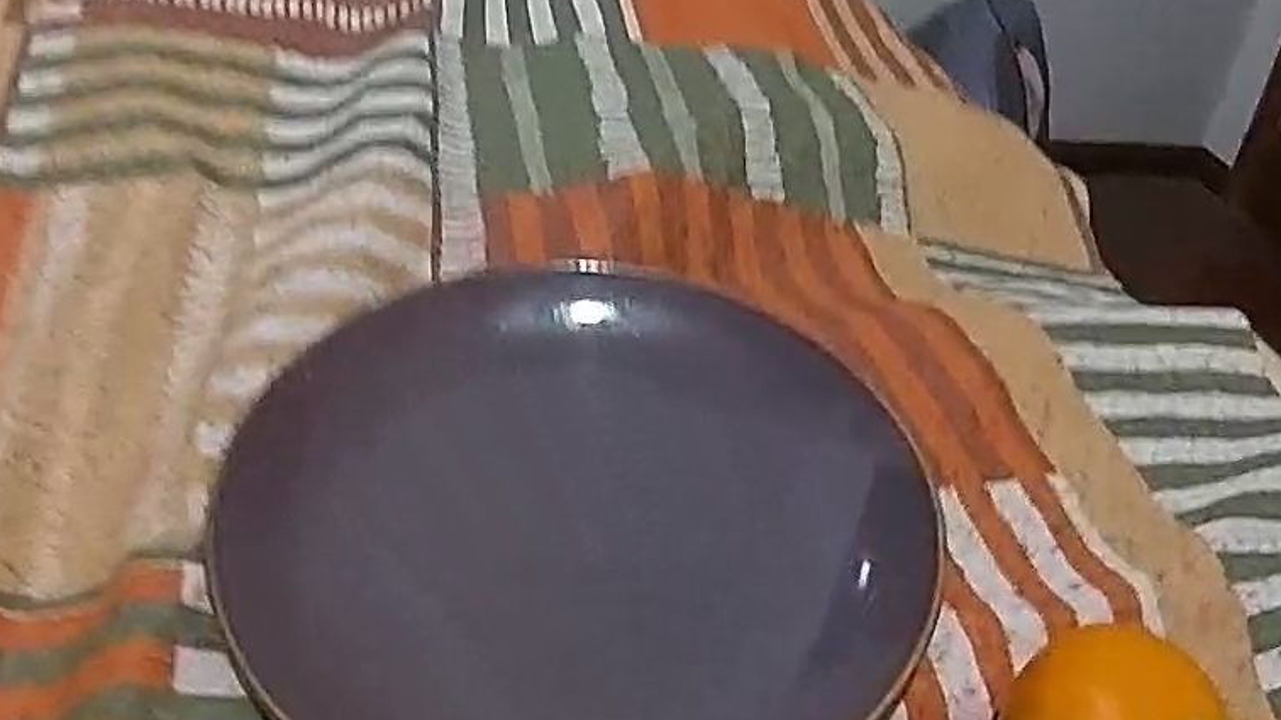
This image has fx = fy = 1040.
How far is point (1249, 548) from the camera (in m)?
0.301
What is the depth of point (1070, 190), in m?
0.521
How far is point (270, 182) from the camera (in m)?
0.388
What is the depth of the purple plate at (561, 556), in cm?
27.0
